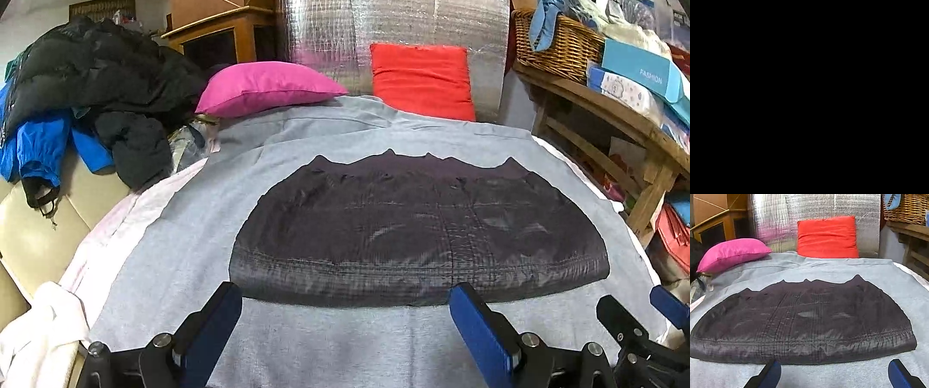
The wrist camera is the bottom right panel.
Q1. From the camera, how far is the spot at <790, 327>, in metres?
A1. 0.287m

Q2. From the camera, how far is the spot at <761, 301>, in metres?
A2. 0.375m

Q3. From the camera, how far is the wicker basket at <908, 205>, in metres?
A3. 0.558m

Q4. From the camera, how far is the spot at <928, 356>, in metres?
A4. 0.236m

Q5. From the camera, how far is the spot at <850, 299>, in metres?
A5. 0.348m

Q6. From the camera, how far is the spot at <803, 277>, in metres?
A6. 0.627m

